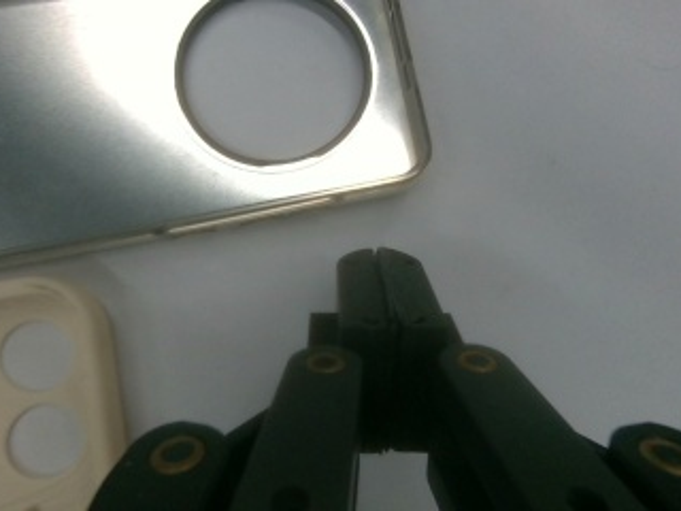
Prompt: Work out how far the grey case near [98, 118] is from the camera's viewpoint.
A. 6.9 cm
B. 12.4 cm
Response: B. 12.4 cm

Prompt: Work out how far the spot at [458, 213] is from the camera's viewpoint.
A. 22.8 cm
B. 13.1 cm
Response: B. 13.1 cm

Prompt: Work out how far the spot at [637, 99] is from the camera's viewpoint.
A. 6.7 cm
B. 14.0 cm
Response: B. 14.0 cm

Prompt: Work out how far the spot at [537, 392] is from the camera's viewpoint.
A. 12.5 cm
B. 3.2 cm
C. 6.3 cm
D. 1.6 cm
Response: C. 6.3 cm

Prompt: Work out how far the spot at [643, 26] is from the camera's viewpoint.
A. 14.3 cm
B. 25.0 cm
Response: A. 14.3 cm

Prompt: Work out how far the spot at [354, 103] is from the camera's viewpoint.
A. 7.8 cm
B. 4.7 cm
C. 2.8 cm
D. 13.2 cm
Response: D. 13.2 cm

